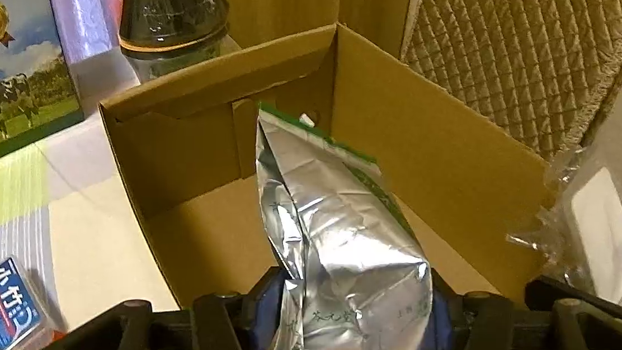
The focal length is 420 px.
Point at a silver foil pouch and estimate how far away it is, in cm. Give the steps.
Location: (345, 256)
Opposite edges: (277, 256), (424, 252)
Size in the image = sqrt((424 - 277)**2 + (256 - 252)**2) = 147 px
Actual size ~ 4.8 cm
Distance = focal length * actual size / size in the image = 420 * 4.8 / 147 = 13.7 cm
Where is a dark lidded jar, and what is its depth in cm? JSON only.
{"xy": [172, 4], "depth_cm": 36.0}
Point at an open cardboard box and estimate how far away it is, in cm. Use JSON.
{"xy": [418, 133], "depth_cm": 31.9}
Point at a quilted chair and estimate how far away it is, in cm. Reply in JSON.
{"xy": [519, 32], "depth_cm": 62.3}
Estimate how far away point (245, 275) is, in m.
0.31
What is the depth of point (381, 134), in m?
0.36
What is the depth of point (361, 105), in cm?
36.4
